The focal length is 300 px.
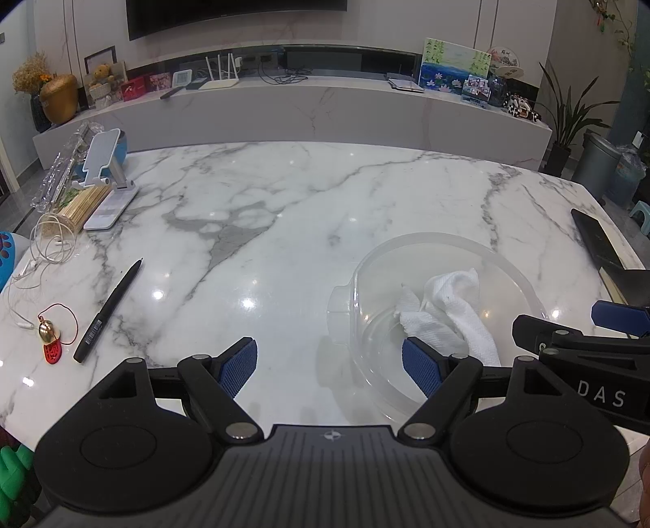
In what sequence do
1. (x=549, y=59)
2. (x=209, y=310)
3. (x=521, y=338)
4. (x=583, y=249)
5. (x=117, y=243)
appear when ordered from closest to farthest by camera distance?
(x=521, y=338)
(x=209, y=310)
(x=117, y=243)
(x=583, y=249)
(x=549, y=59)

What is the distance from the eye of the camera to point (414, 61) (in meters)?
1.279

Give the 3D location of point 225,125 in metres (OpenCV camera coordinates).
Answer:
(-0.514, -0.713, 1.305)

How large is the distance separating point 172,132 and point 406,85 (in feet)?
3.967

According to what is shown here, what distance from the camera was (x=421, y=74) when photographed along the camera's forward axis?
49.81 inches

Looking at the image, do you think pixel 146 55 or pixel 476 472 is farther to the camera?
pixel 146 55

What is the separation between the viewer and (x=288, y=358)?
24.0 cm

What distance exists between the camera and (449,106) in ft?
3.896

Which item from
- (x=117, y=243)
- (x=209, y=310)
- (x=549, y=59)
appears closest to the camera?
(x=209, y=310)

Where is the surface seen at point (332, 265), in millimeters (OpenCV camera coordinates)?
(2, -5, 312)

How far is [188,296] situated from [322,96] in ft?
4.069

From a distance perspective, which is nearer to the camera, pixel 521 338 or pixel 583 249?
pixel 521 338

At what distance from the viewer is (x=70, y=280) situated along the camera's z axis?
0.277 metres

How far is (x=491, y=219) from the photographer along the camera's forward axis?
38.5 cm

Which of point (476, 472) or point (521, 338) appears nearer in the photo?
point (476, 472)

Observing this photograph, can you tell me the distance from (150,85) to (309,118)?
1022mm

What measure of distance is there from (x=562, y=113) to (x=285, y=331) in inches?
73.34

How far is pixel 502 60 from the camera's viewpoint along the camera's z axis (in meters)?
1.110

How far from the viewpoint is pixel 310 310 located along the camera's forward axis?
0.900ft

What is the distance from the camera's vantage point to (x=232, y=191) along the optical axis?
399 millimetres

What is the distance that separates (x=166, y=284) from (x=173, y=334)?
6.3cm

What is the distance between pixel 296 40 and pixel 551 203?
1.385 metres

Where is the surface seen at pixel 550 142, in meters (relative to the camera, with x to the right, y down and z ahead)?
(1.293, -0.751, 1.314)
